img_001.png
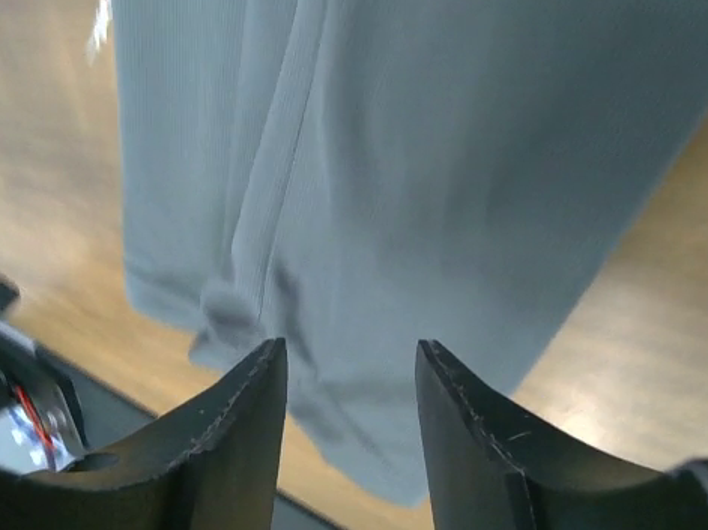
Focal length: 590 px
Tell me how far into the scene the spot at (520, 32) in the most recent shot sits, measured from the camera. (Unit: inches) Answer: Approx. 5.7 inches
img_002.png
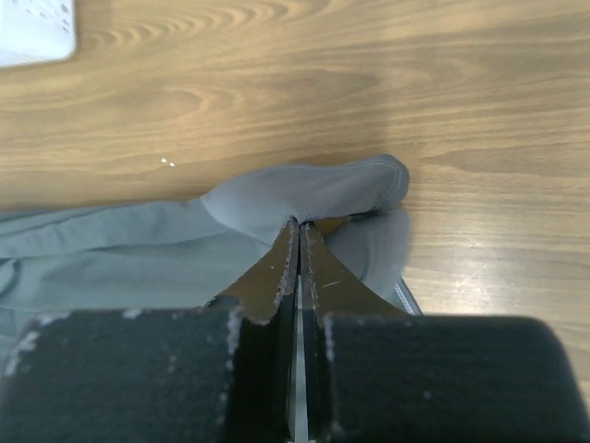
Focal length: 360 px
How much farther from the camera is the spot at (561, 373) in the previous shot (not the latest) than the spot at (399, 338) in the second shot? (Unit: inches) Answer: 5.7 inches
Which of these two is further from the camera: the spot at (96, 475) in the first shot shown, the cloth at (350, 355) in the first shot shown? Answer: The cloth at (350, 355) in the first shot shown
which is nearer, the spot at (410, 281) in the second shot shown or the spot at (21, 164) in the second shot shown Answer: The spot at (410, 281) in the second shot shown
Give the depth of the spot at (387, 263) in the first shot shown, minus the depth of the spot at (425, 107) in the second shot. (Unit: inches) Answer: -2.7 inches
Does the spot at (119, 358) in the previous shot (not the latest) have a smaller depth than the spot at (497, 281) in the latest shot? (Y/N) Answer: N
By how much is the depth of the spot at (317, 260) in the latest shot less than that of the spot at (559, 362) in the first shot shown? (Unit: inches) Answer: 3.0 inches
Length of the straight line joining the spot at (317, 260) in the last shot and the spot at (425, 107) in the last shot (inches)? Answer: Approx. 8.2 inches
